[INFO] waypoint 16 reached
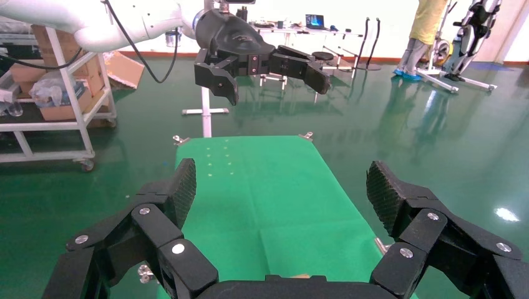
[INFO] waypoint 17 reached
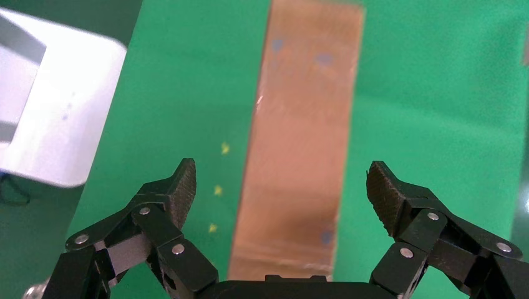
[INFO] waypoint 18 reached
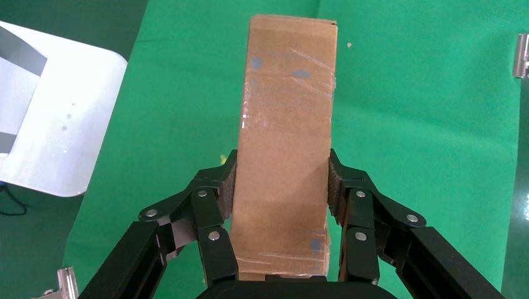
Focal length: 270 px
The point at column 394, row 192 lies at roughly 0.37 m from the camera.
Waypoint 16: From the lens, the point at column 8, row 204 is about 1.52 m away.
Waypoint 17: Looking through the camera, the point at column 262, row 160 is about 0.16 m away.
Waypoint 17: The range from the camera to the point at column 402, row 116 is 0.38 m.
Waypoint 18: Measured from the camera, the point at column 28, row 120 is 0.41 m away.
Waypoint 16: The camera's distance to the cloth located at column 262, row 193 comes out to 0.90 m.
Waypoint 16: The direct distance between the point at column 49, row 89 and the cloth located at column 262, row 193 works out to 1.44 m.
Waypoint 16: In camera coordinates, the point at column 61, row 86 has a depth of 1.58 m.
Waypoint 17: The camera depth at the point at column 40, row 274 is 0.38 m.
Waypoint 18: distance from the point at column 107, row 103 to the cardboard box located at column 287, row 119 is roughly 0.37 m
